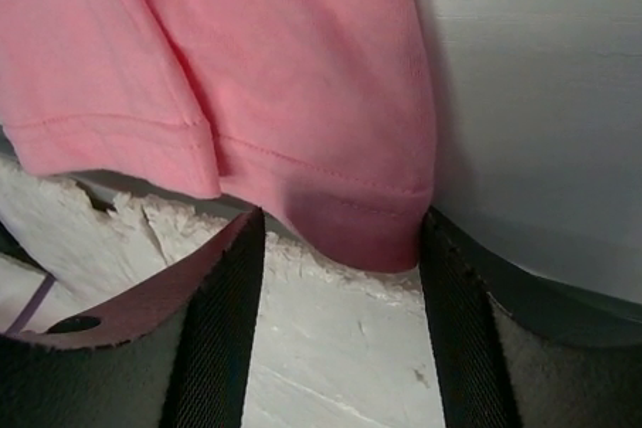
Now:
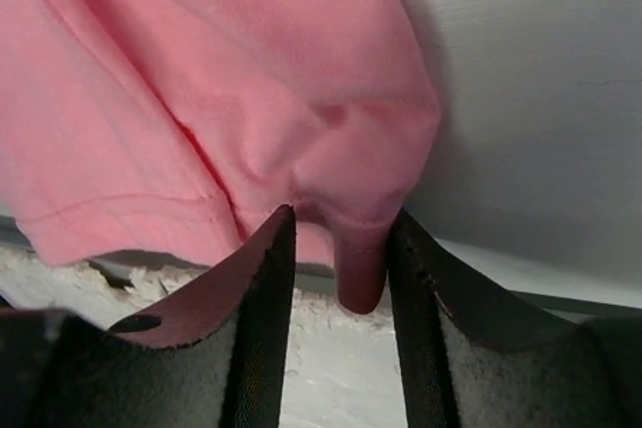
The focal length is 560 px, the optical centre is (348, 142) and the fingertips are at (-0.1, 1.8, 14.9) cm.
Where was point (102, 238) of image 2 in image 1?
[84, 155]
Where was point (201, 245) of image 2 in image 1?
[178, 173]
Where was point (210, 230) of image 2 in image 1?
[190, 157]
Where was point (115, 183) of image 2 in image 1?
[102, 101]
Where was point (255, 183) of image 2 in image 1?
[247, 118]
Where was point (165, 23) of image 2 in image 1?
out of view
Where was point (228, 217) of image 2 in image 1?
[209, 146]
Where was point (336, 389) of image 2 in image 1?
[299, 338]
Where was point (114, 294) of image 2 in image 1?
[95, 215]
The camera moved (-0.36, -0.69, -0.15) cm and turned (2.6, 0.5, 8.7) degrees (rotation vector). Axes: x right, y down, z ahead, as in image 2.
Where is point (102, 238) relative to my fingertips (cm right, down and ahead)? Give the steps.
Match in image 1: (84, 155)
Lens distortion: small, but there's too little parallax to triangulate reliably
Estimated depth ~ 21.3 cm
Right of the camera = (x - centre x) * depth / focal length = (102 - 348) * 21.3 / 560 = -9.4 cm
Down from the camera = (y - centre y) * depth / focal length = (238 - 142) * 21.3 / 560 = 3.7 cm
From the fingertips = (right, down, depth) - fingertips = (-9.4, 3.7, 21.3) - (-0.1, 1.8, 14.9) = (-9.3, 1.9, 6.4) cm
Between the fingers? no
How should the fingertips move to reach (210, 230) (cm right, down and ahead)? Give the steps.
Match in image 1: (190, 157)
Lens distortion: small
With the camera's turn undone = (190, 157) rotated by (-2.6, -0.5, -8.7) degrees = (190, 207)
Parallax in y = 207 - 230 = -23 px
Pixels from centre = 207 - 142 = 65 px
Depth = (focal length * move down - pixels from centre * move ahead) / parallax = (560 * (-0.69) - 65 * (-0.15)) / (-23) = (-386.4 - (-9.75)) / (-23) = -376.65 / (-23) = 16.4 cm
Right of the camera = (x - centre x) * depth / focal length = (210 - 348) * 16.4 / 560 = -4.0 cm
Down from the camera = (y - centre y) * depth / focal length = (230 - 142) * 16.4 / 560 = 2.6 cm
From the fingertips = (right, down, depth) - fingertips = (-4.0, 2.6, 16.4) - (-0.1, 1.8, 14.9) = (-3.9, 0.8, 1.5) cm
Between the fingers? maybe
